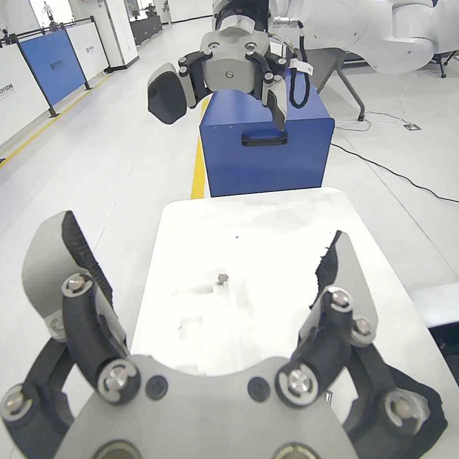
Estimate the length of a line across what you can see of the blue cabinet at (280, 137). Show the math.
Actual span: about 40.2 cm
Edge pixels: (202, 145), (332, 133)
Span in the image = sqrt((332 - 202)^2 + (145 - 133)^2) = 131 px
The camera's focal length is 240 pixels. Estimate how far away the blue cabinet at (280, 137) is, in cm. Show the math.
Distance from the camera = focal length * actual span / span in the image = 240 * 40.2 / 131 = 73.6 cm
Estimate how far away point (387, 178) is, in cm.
169.9
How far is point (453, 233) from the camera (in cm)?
128.9
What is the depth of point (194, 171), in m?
2.061
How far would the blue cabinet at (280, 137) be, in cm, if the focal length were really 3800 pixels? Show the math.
Distance from the camera = focal length * actual span / span in the image = 3800 * 40.2 / 131 = 1166.1 cm
